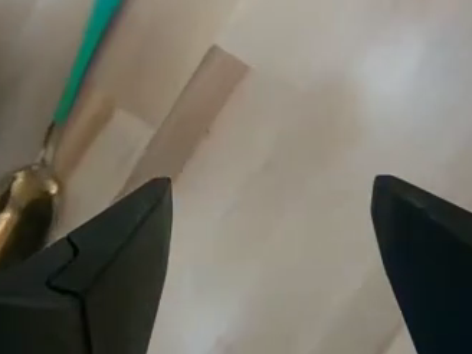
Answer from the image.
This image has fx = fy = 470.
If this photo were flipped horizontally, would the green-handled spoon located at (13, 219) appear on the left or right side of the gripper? right
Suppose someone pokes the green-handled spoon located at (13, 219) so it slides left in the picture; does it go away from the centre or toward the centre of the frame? away from the centre
